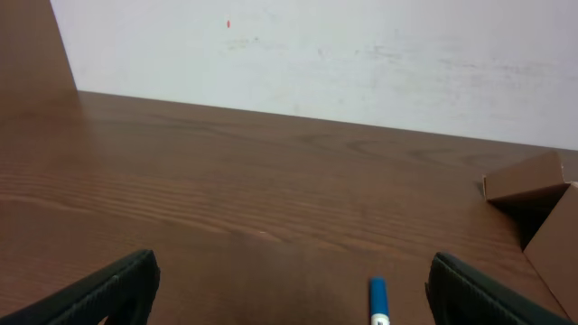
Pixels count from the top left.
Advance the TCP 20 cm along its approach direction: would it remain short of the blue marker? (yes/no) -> No.
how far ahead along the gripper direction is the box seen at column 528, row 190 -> 21.7 cm.
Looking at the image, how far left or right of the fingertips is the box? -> Right: 27.5 cm.
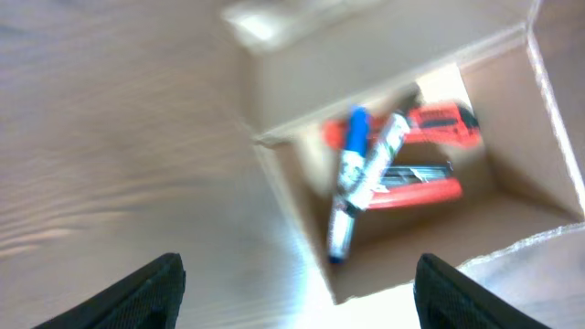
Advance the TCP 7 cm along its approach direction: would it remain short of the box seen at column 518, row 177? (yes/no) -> Yes.
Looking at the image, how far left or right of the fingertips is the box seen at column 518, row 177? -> Right: 19.9 cm.
